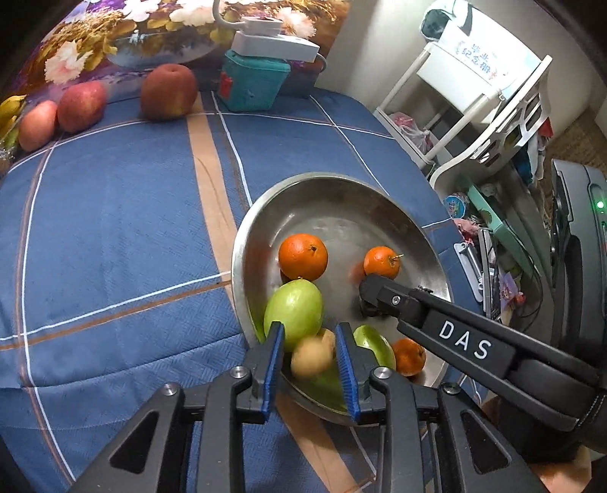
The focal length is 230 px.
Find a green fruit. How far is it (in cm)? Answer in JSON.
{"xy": [296, 305], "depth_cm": 14.6}
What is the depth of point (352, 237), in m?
0.241
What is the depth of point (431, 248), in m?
0.245
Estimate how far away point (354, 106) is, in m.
0.441
